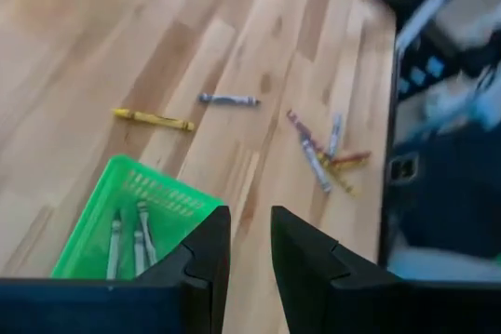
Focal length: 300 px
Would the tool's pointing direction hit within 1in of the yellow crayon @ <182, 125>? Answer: no
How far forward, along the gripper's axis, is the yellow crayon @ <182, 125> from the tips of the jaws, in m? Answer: 0.250
